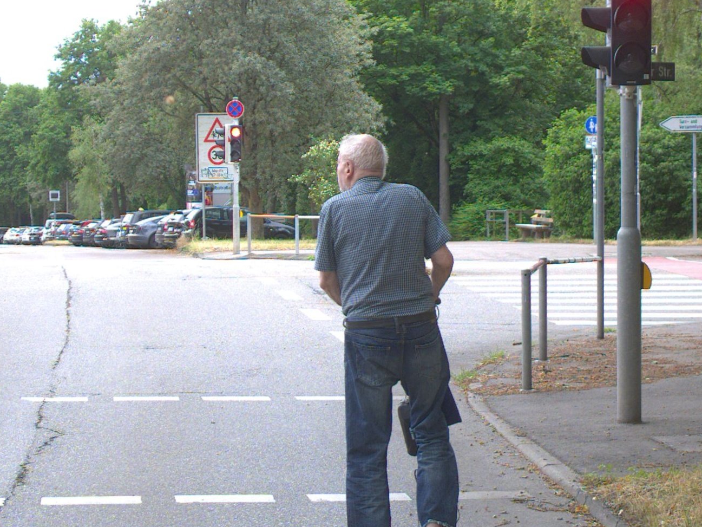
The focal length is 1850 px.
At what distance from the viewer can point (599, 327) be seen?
22.1 m

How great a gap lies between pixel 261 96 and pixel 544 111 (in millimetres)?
14274

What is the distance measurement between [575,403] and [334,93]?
1503 inches

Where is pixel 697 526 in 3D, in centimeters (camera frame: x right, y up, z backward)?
(150, -113, -808)

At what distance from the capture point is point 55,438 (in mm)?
12167

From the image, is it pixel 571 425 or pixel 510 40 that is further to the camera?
pixel 510 40

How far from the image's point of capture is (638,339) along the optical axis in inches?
784

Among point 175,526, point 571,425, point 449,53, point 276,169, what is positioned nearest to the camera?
point 175,526

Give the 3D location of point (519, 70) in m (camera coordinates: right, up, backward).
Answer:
(5.57, 6.35, -61.51)

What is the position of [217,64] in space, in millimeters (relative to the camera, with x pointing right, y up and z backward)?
(-3780, 5612, -52456)

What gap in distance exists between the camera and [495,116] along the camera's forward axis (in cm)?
6244

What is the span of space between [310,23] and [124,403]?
1508 inches

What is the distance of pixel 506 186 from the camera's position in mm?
60225

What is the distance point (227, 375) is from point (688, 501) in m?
8.21

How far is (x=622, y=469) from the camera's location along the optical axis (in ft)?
34.6

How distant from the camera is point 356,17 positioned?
54706mm

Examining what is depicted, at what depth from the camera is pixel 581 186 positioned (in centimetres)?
4907

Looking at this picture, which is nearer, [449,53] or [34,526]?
[34,526]

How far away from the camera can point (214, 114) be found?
53577mm

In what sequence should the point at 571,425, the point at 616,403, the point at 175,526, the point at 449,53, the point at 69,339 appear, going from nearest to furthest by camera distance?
the point at 175,526 < the point at 571,425 < the point at 616,403 < the point at 69,339 < the point at 449,53

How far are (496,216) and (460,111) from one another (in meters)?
4.93

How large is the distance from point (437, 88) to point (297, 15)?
35.3 ft

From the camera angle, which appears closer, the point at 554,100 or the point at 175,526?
the point at 175,526
